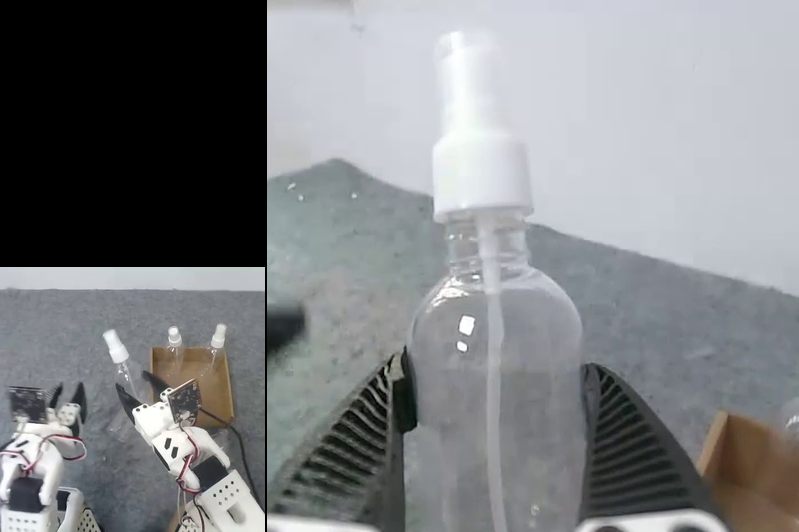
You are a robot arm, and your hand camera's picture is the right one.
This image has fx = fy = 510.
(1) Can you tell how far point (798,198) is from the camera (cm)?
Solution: Point (798,198) sits about 39.9 cm away.
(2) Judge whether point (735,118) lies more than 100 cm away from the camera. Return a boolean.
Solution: false
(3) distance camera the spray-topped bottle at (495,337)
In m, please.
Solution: About 0.116 m from the camera.
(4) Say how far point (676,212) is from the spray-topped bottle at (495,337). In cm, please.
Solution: About 37.3 cm.
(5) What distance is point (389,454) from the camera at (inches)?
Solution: 3.7 in from the camera.
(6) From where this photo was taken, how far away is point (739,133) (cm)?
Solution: Roughly 40.1 cm.
